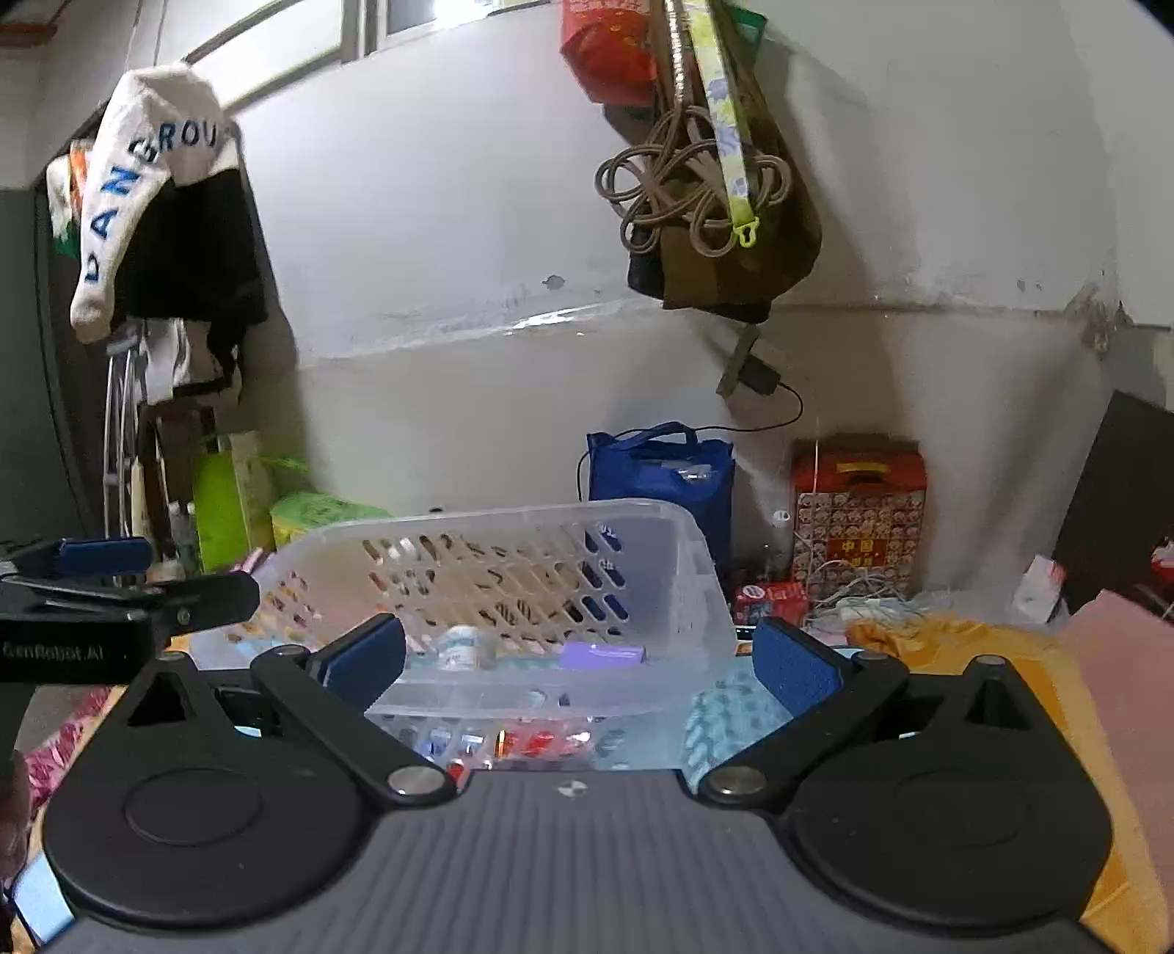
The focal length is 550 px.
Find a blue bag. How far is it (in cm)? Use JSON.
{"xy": [690, 475], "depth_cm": 88.2}
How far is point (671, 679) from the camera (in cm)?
20.1
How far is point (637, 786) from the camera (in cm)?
5.7
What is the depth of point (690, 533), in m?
0.310
